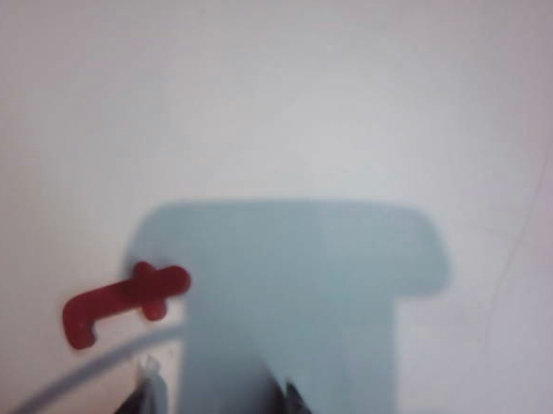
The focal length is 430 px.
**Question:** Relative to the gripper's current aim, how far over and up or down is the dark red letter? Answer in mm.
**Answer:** left 24, then up 11

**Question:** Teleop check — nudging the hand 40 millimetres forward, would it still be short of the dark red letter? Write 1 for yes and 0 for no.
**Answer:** 0

